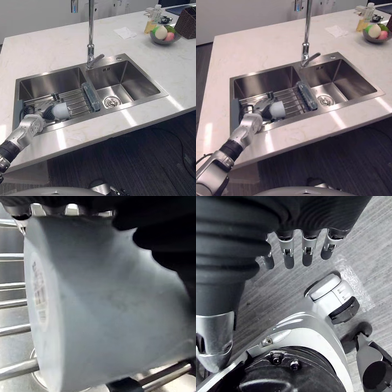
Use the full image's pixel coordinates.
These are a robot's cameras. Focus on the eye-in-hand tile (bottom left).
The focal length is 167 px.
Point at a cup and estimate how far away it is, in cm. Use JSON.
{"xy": [104, 314], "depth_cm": 6.7}
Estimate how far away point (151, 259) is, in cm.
7.8
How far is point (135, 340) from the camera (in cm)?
6.8
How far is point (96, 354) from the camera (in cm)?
6.5
